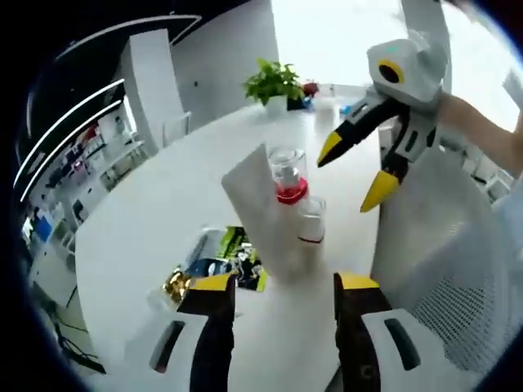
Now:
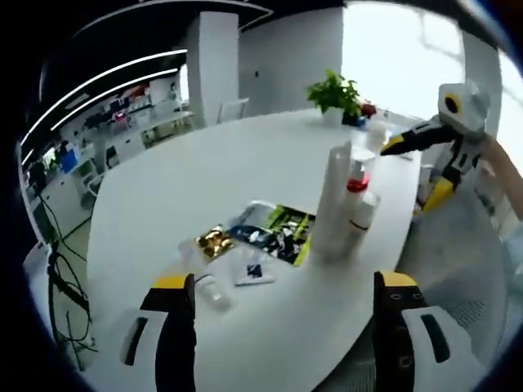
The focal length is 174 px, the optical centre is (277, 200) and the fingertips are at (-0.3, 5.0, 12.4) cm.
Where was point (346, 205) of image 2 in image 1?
[285, 221]
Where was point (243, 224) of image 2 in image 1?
[199, 259]
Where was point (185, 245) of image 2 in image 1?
[153, 296]
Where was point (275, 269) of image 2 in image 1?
[240, 300]
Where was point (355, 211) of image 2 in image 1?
[300, 225]
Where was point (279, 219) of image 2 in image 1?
[231, 243]
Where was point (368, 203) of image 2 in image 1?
[311, 214]
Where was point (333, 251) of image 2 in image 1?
[293, 268]
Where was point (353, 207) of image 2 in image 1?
[296, 222]
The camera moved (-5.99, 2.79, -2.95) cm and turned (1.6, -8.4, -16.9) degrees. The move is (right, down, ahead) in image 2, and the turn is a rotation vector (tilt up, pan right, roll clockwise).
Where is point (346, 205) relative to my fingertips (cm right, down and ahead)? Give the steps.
Match in image 1: (285, 221)
Lens distortion: too large to triangulate
Depth ≈ 21.5 cm
Right of the camera ≈ 9.0 cm
Down from the camera ≈ 0.6 cm
Offset = (right, down, depth) − fingertips = (9.0, 0.6, 21.5) − (-0.3, 5.0, 12.4) = (9.3, -4.4, 9.1) cm
Is that point where the fingertips would close? no
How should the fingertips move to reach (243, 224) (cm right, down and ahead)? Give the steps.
Match in image 1: (199, 259)
Lens distortion: too large to triangulate
Depth ≈ 32.1 cm
Right of the camera ≈ -6.6 cm
Down from the camera ≈ 4.5 cm
Offset = (right, down, depth) − fingertips = (-6.6, 4.5, 32.1) − (-0.3, 5.0, 12.4) = (-6.3, -0.5, 19.7) cm
Is that point where the fingertips would close? no
